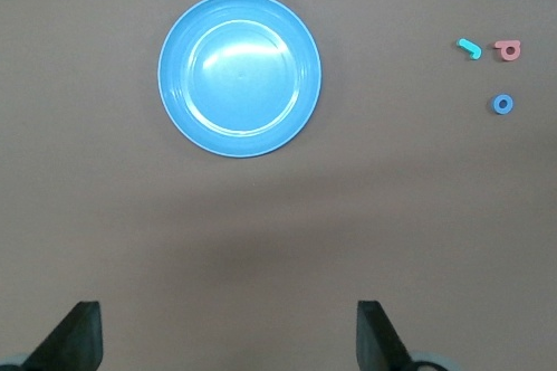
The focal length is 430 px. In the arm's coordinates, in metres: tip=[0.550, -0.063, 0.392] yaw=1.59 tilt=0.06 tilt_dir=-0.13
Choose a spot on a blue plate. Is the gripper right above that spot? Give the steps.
Blue plate: at (240, 66)
Spot straight below the gripper: (252, 151)
Error right in the image ≈ -0.013 m
Error up in the image ≈ 0.104 m
Image right, in the arm's axes = (cos(yaw), sin(yaw)) = (cos(1.59), sin(1.59)) = (-0.019, 1.000)
Image up, in the arm's axes = (-sin(yaw), cos(yaw)) = (-1.000, -0.019)
Move = error right × image right + error up × image up = -0.013 × (-0.019, 1.000) + 0.104 × (-1.000, -0.019) = (-0.104, -0.015) m
Goal = tip + move = (0.550, -0.063) + (-0.104, -0.015) = (0.446, -0.078) m
Length of the move = √((-0.104)² + (-0.015)²) = 0.105 m
Lined up (within 0.02 m)? 0.105 ≥ 0.02, so no
